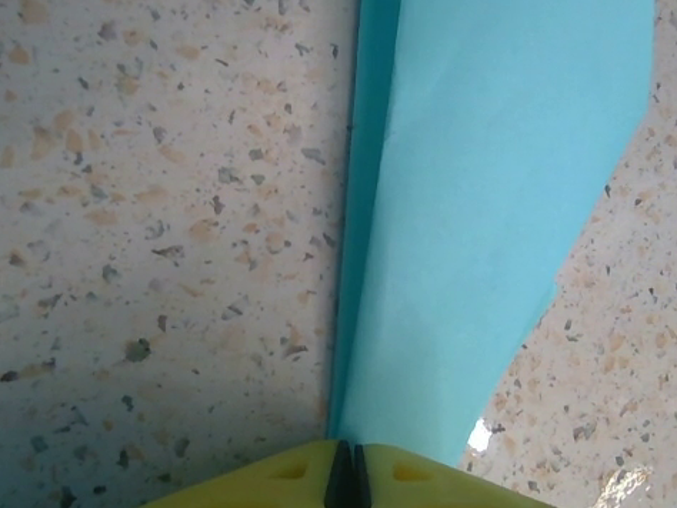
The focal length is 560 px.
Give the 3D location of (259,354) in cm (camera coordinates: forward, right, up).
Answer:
(9.0, -1.3, -1.6)

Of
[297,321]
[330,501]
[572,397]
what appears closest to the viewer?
[330,501]

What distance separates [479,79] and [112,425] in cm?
8.4

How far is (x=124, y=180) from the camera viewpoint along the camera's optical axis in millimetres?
84

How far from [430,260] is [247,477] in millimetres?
46

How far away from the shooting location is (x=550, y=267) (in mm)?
111

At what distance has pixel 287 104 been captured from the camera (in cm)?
9.4

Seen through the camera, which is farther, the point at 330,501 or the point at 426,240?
the point at 426,240

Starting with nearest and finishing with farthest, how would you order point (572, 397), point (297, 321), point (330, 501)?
point (330, 501)
point (297, 321)
point (572, 397)

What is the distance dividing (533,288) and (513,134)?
30 millimetres

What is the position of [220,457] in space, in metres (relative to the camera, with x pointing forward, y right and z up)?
(0.086, -0.018, -0.032)

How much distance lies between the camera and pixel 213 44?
0.295ft

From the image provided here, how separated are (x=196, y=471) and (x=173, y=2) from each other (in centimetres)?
7.4

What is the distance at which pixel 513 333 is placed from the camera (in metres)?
0.105

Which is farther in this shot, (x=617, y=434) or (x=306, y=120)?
(x=617, y=434)

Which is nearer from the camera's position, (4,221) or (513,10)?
(4,221)

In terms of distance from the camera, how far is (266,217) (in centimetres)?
9.1

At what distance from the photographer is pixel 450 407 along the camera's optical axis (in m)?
0.099

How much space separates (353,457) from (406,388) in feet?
0.047

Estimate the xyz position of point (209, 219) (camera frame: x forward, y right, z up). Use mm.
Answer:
(88, -20, 5)

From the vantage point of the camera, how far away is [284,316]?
92mm

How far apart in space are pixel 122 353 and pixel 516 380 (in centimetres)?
7.2

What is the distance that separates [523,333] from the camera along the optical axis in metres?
0.108
